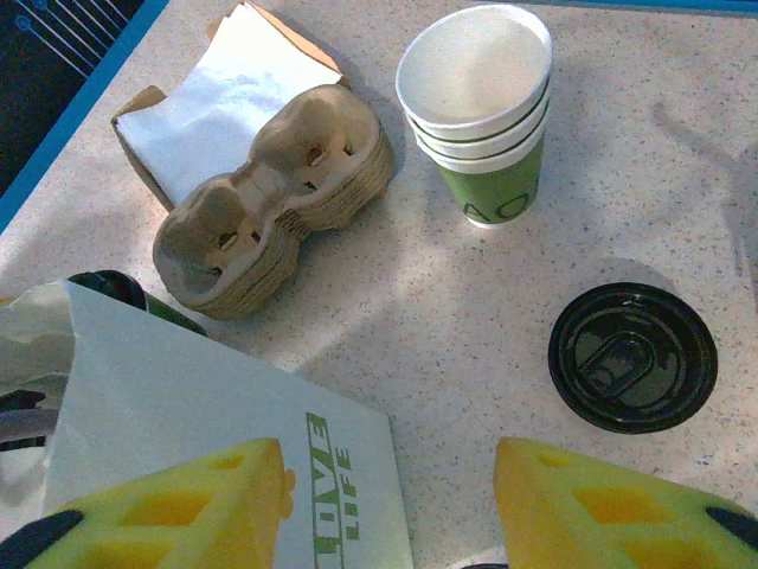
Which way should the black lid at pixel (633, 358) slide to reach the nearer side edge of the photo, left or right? right
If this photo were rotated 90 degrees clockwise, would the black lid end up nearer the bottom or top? bottom
